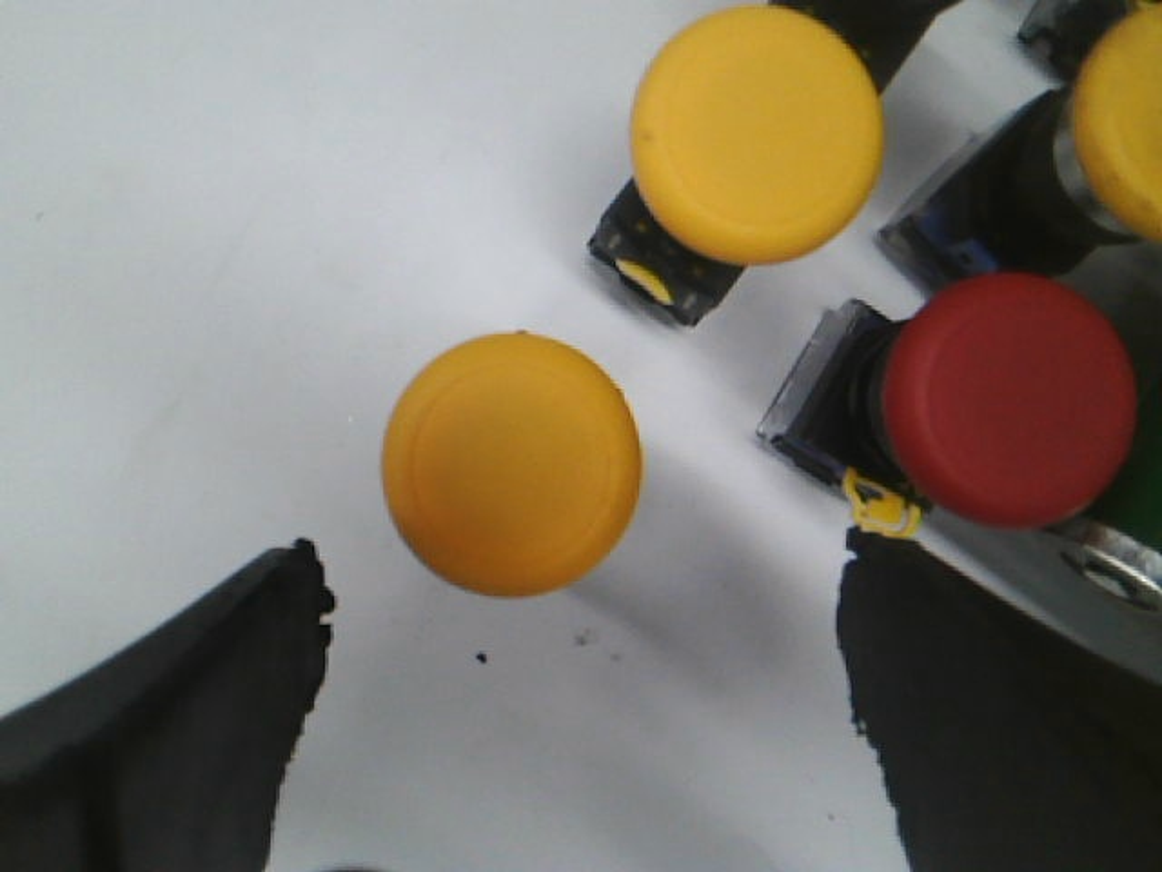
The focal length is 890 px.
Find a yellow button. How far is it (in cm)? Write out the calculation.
Position in the image: (756, 131)
Edge pixels: (632, 135), (881, 135)
Size in the image = 881 − 632 = 249 px
True size ≈ 3.8 cm
Distance from the camera = focal length × true size / size in the image = 890 × 3.8 / 249 = 13.6 cm
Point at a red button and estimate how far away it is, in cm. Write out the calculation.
Position in the image: (1010, 398)
Edge pixels: (1009, 275), (1009, 525)
Size in the image = 525 − 275 = 250 px
True size ≈ 3.8 cm
Distance from the camera = focal length × true size / size in the image = 890 × 3.8 / 250 = 13.5 cm
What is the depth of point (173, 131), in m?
0.204
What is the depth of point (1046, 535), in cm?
15.1
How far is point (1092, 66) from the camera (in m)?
0.139
